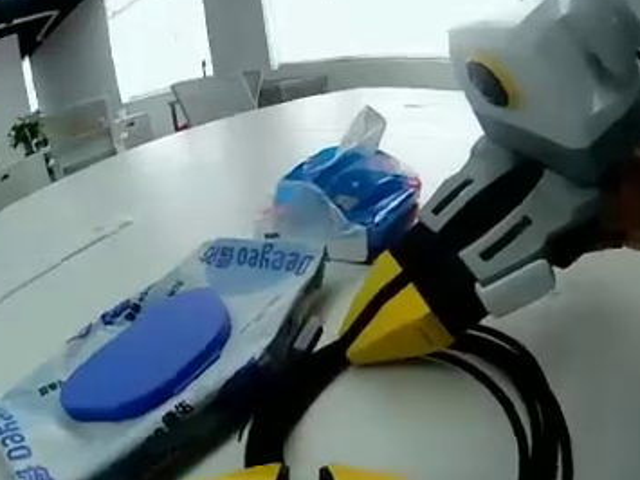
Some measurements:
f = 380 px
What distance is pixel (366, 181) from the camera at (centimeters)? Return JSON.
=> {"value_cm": 31.5}
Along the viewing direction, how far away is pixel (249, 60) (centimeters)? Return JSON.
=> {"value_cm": 272.1}
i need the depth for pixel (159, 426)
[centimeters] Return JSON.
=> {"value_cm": 12.4}
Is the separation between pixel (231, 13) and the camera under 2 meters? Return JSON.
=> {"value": false}
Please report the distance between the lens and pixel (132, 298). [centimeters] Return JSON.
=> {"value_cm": 23.3}
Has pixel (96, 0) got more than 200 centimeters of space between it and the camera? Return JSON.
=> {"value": true}
